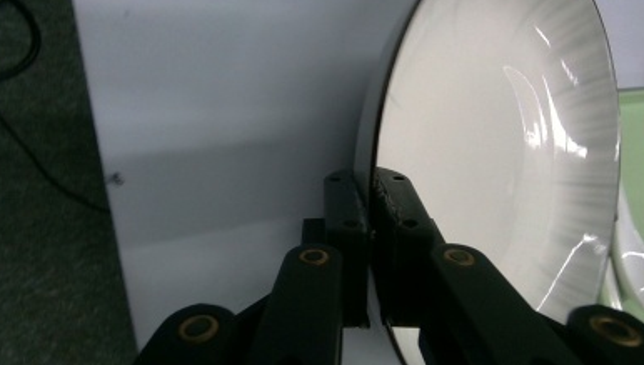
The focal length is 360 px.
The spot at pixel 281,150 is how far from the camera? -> approx. 13.0 centimetres
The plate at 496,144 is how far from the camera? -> approx. 17.5 centimetres
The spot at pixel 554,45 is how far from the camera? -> approx. 17.5 centimetres
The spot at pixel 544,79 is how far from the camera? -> approx. 17.9 centimetres
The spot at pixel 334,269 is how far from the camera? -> approx. 6.8 centimetres
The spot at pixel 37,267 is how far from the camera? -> approx. 60.6 centimetres
